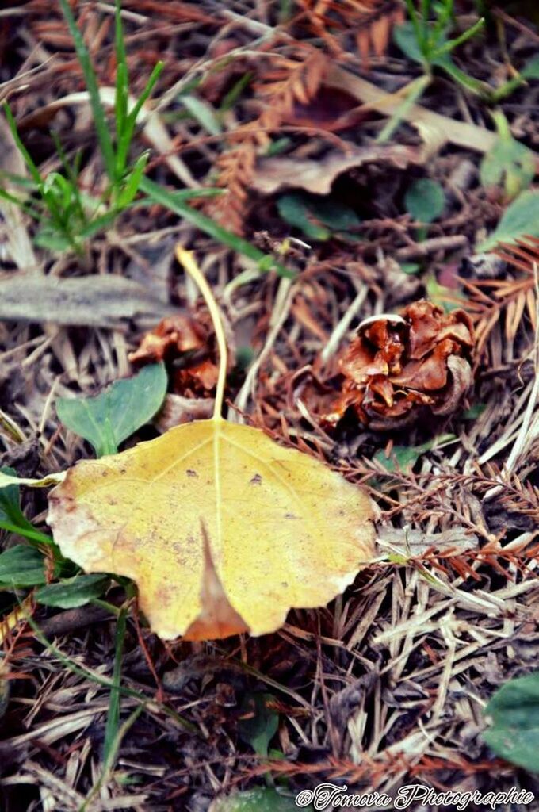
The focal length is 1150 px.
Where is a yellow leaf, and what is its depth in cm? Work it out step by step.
Location: (213, 522)
Edge pixels: (51, 496), (372, 548)
Span in pixels = sqrt((372 - 51)^2 + (548 - 496)^2) = 325 px
Actual span ≈ 5.6 cm
Depth = focal length * actual span / span in pixels = 1150 * 5.6 / 325 = 19.8 cm
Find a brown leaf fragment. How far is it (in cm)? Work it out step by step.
Location: (326, 167)
Edge pixels: (250, 181), (419, 151)
Span in pixels = sqrt((419 - 250)^2 + (181 - 151)^2) = 172 px
Actual span ≈ 3.6 cm
Depth = focal length * actual span / span in pixels = 1150 * 3.6 / 172 = 24.1 cm
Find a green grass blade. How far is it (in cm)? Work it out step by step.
Location: (114, 690)
Edge pixels: (106, 762), (124, 607)
Span in pixels = sqrt((124 - 106)^2 + (762 - 607)^2) = 156 px
Actual span ≈ 2.6 cm
Depth = focal length * actual span / span in pixels = 1150 * 2.6 / 156 = 19.2 cm
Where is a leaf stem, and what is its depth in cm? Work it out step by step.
Location: (215, 318)
Edge pixels: (181, 245), (222, 419)
Span in pixels = sqrt((222 - 181)^2 + (419 - 245)^2) = 179 px
Actual span ≈ 3.6 cm
Depth = focal length * actual span / span in pixels = 1150 * 3.6 / 179 = 23.1 cm
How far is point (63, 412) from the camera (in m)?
0.218
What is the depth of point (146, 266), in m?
0.242
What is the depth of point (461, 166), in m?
0.242
